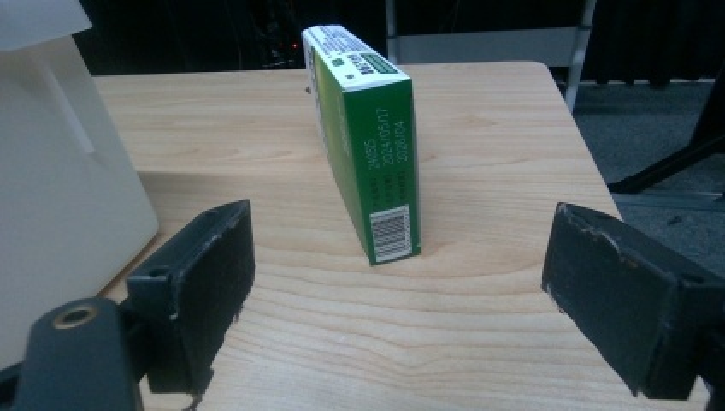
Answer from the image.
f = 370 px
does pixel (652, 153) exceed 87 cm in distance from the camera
Yep
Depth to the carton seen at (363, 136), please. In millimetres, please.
148 mm
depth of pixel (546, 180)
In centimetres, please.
23.5 cm
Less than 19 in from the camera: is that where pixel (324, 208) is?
Yep
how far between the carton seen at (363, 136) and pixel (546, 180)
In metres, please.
0.146 m
